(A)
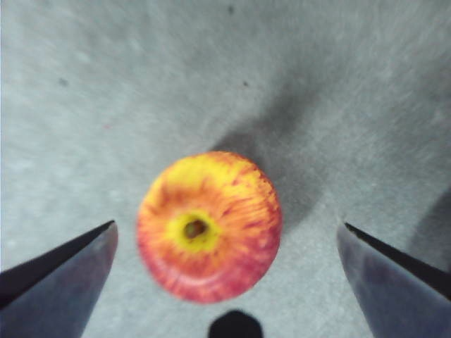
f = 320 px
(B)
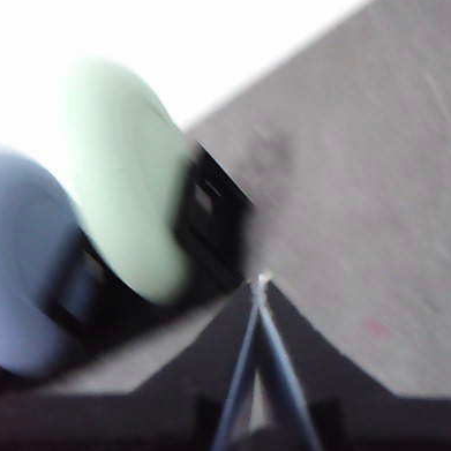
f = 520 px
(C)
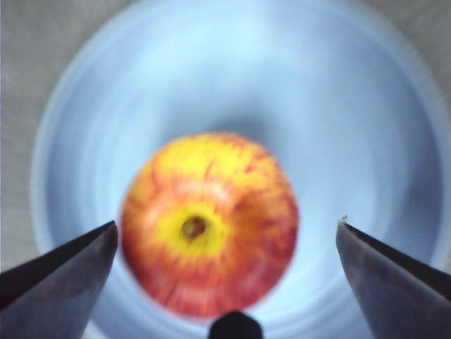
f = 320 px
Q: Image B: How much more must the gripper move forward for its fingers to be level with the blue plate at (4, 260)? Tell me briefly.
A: It's 10.5 inches.
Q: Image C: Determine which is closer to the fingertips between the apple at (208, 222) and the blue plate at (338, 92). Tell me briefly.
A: It's the apple.
